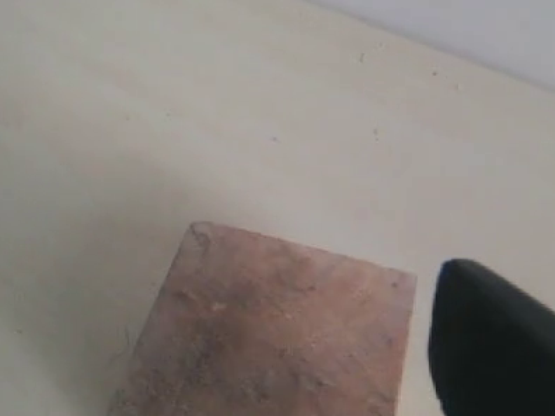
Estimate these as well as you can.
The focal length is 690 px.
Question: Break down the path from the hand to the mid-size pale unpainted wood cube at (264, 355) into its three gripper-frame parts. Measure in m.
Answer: right by 0.017 / down by 0.034 / forward by 0.027

